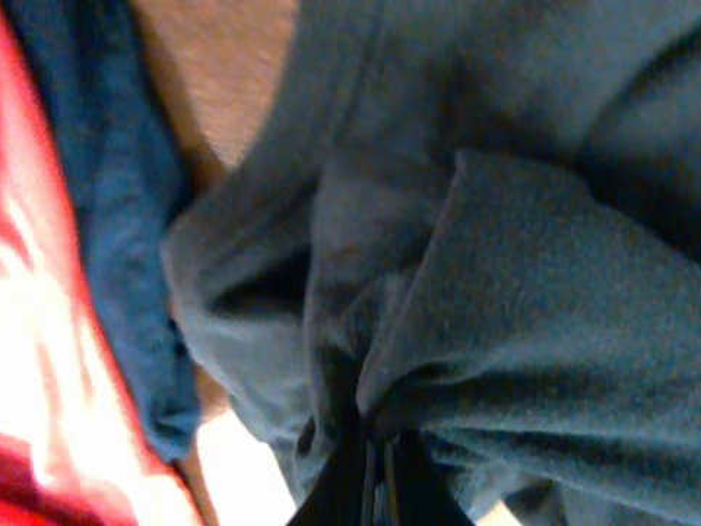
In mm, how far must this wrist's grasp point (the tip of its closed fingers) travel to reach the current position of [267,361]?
52

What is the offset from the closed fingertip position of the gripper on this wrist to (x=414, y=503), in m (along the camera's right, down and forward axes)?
(0.002, -0.004, -0.036)

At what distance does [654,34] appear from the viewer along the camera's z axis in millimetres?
106

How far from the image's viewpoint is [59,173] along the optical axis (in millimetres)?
153

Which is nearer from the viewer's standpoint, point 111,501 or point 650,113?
point 650,113

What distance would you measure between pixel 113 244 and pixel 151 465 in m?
0.092

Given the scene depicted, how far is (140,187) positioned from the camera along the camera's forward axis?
149 millimetres

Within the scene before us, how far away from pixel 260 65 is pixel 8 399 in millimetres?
171

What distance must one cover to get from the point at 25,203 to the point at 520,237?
0.150 metres

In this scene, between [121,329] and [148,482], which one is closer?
[121,329]

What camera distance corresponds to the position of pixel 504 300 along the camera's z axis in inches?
4.10

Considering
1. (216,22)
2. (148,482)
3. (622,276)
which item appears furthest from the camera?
(148,482)

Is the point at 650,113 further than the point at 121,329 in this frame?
No

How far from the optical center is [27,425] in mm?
207

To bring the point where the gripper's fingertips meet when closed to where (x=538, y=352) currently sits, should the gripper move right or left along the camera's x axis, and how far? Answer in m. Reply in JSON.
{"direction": "right", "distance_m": 0.037}

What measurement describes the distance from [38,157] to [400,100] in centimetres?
11.1

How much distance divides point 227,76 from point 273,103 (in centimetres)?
1.7

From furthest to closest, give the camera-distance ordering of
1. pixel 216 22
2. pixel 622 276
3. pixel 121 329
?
pixel 121 329, pixel 216 22, pixel 622 276

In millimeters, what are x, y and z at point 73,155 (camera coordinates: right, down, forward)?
(-85, -33, 152)

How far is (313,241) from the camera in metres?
0.132

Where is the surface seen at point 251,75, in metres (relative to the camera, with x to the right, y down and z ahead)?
(-0.029, -0.055, 0.141)

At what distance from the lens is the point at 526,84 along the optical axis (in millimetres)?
118

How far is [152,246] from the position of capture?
0.149m

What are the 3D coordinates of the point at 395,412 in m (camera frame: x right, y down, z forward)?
(0.009, 0.028, 0.090)

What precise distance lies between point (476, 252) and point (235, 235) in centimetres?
6.7

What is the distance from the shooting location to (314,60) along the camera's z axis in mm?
133

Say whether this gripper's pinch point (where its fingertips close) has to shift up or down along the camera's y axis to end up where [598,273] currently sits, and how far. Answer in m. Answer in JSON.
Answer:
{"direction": "up", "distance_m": 0.031}
